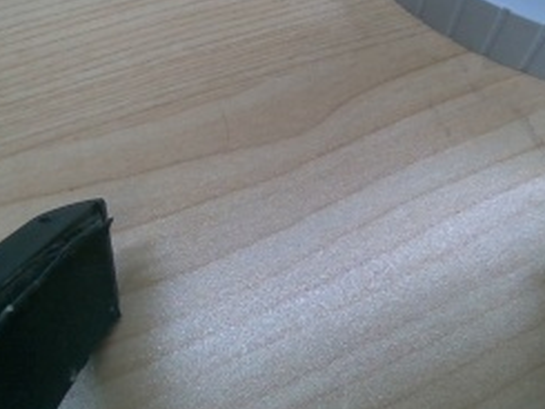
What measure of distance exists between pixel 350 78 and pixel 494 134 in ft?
0.133

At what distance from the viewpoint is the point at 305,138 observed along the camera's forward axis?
4.81 inches

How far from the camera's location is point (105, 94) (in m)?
0.131

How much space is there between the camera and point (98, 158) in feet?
0.402

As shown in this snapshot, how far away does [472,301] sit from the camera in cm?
10.3

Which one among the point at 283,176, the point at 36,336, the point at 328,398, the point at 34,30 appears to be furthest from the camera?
the point at 34,30

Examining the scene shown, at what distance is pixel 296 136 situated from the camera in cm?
12.3

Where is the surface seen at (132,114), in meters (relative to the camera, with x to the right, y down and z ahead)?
(-0.037, -0.024, 0.128)

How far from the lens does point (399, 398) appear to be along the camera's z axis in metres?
0.096

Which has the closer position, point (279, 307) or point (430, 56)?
point (279, 307)

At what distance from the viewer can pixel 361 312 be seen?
0.103 metres

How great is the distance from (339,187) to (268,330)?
37 mm

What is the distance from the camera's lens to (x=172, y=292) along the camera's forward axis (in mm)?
107

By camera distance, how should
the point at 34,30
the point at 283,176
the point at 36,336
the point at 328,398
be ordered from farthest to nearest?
the point at 34,30 > the point at 283,176 > the point at 328,398 > the point at 36,336

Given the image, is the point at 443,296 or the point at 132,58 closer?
the point at 443,296

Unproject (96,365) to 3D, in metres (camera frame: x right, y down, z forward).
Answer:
(-0.036, 0.033, 0.102)

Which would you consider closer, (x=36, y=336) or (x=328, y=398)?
(x=36, y=336)

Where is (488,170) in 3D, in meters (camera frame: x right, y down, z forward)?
(0.053, -0.008, 0.116)

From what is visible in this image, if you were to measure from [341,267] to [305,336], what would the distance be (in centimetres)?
1.7

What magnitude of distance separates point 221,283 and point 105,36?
0.082 m

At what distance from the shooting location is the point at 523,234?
4.29 inches

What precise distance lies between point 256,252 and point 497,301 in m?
0.054

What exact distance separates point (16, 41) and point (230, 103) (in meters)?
0.066
